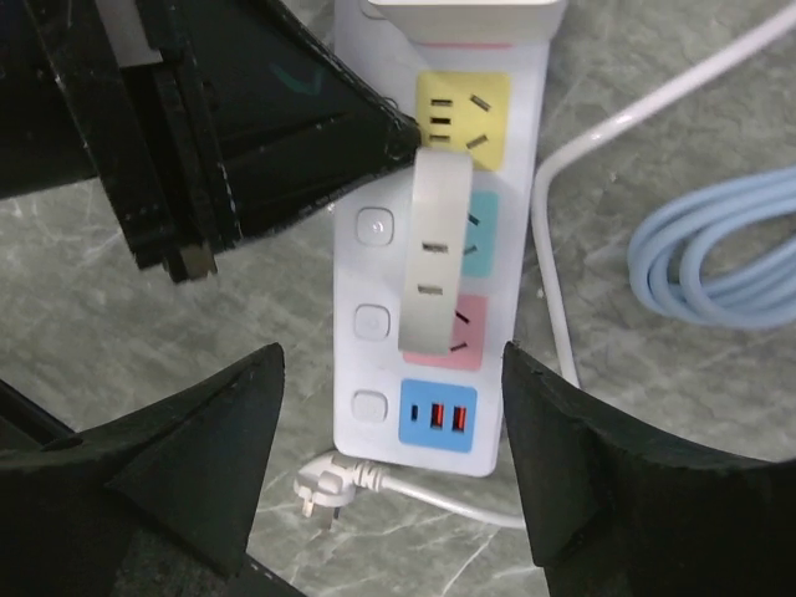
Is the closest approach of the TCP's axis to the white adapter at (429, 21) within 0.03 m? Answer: No
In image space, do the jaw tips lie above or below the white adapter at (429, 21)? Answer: Below
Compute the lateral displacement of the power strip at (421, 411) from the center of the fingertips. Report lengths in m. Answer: 0.011 m right
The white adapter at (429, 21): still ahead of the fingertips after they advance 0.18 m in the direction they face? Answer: No
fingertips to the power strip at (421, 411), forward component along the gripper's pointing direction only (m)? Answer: 0.020 m
